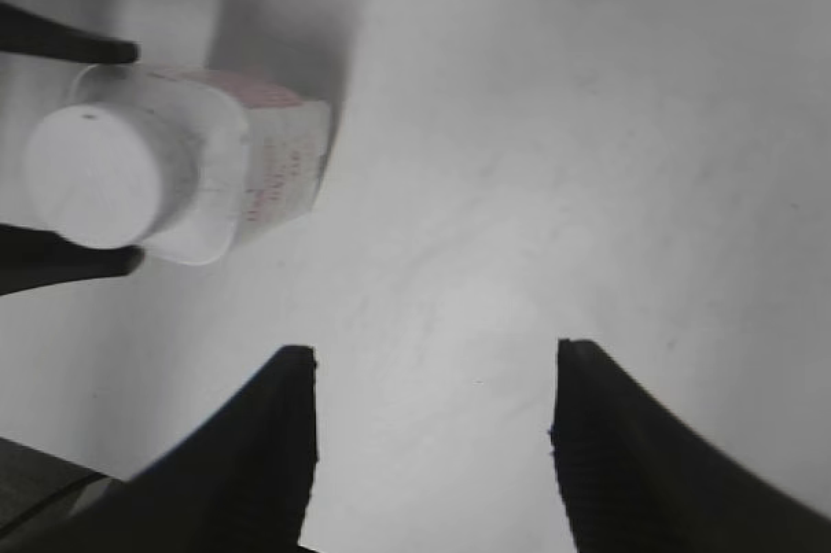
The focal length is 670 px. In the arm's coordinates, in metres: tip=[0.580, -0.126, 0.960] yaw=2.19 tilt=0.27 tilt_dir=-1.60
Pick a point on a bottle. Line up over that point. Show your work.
Bottle: at (268, 169)
Going straight down, the gripper lands at: (517, 203)
Gap right in the picture: about -0.085 m
Gap up in the picture: about 0.021 m
Picture right, in the arm's axes = (cos(yaw), sin(yaw)) = (cos(2.19), sin(2.19)) = (-0.580, 0.814)
Picture up, in the arm's axes = (-sin(yaw), cos(yaw)) = (-0.814, -0.580)
Move = gap right * picture right + gap up * picture up = -0.085 * (-0.580, 0.814) + 0.021 * (-0.814, -0.580) = (0.032, -0.081) m
Target = tip + move = (0.580, -0.126) + (0.032, -0.081) = (0.612, -0.207) m
Length of the move = sqrt(0.032^2 + (-0.081)^2) = 0.087 m
Lined up before the move (within 0.02 m)? 0.087 >= 0.02, so no
